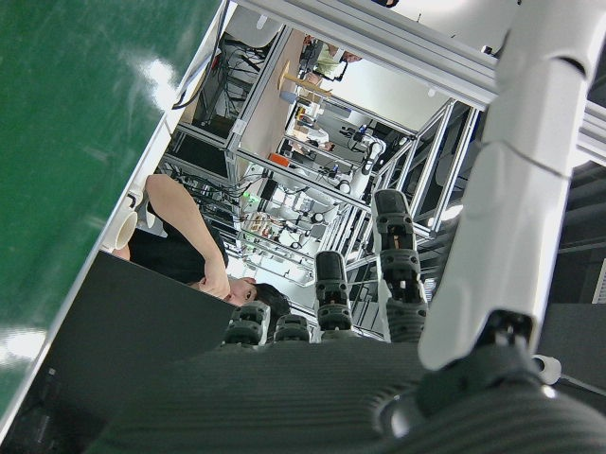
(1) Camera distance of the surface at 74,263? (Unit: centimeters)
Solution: 25.1 centimeters
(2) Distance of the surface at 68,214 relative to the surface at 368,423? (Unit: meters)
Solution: 0.192 meters
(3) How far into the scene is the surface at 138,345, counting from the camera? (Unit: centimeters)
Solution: 60.6 centimeters
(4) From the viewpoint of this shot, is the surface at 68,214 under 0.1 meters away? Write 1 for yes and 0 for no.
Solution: 0
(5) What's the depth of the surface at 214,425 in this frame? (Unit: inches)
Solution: 3.3 inches
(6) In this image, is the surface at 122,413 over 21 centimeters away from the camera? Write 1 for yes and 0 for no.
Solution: 0
